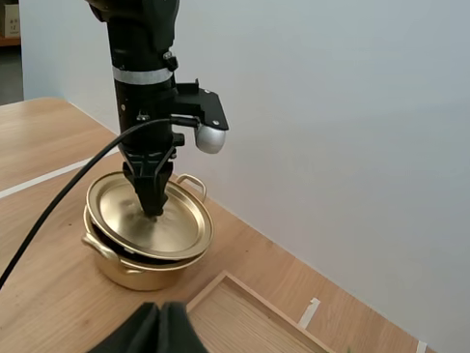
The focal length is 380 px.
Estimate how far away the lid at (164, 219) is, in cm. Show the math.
True size ≈ 16.3 cm
Endpoints: (87, 205), (212, 229)
Size in pixels = √((212 - 87)² + (229 - 205)²) = 127 px
Distance = focal length × true size / size in pixels = 380 × 16.3 / 127 = 48.8 cm
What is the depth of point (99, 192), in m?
0.46
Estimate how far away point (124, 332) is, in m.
0.09
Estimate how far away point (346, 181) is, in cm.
53.0
